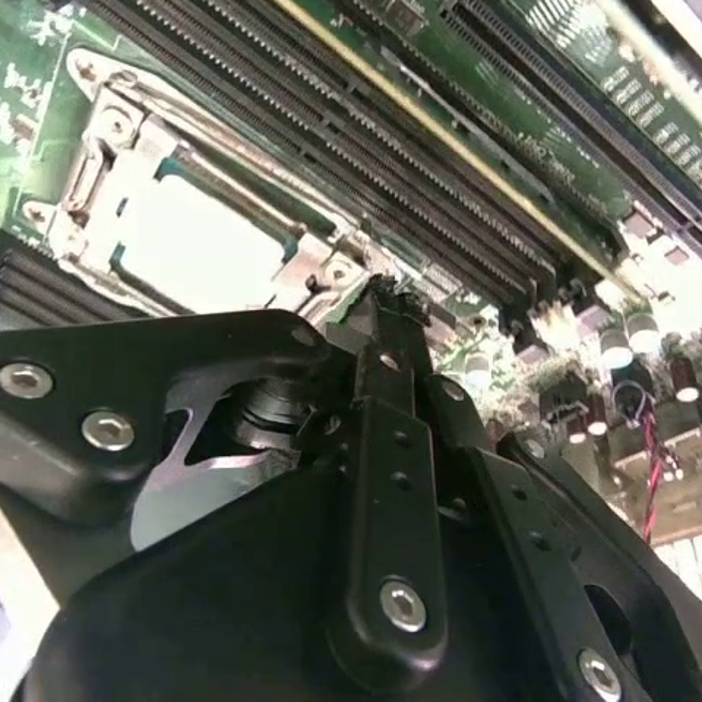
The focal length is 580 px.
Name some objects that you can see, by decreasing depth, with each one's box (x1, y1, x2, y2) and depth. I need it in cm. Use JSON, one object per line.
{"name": "black electrolytic capacitor", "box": [566, 414, 588, 445], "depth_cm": 19.0}
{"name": "black electrolytic capacitor", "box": [585, 392, 608, 436], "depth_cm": 18.4}
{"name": "black electrolytic capacitor", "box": [668, 355, 699, 404], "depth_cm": 17.0}

